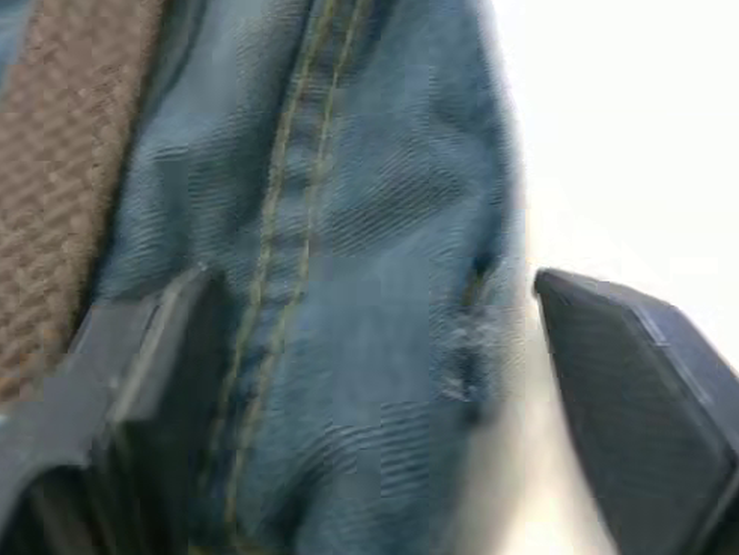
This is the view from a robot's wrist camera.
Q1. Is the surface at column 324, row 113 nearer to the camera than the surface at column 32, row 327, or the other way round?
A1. the surface at column 32, row 327

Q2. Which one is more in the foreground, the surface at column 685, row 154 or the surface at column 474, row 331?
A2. the surface at column 474, row 331

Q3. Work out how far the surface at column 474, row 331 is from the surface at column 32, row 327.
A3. around 6.9 cm

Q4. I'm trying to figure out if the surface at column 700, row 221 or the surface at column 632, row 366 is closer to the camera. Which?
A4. the surface at column 632, row 366

